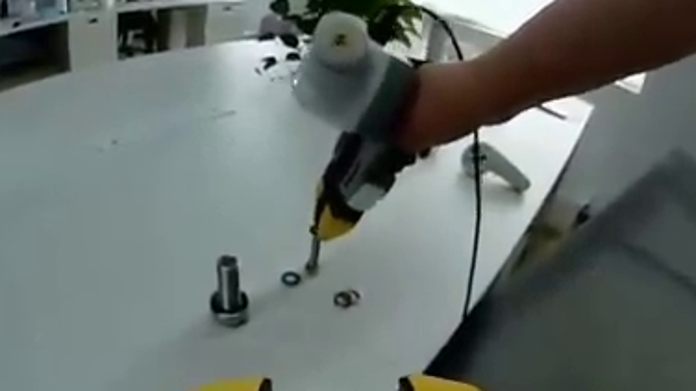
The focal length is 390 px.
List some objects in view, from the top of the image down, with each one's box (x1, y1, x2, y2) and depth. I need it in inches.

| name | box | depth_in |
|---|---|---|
| white plastic device | [461, 143, 531, 193] | 25.6 |
| silver metal bolt | [211, 256, 248, 328] | 12.9 |

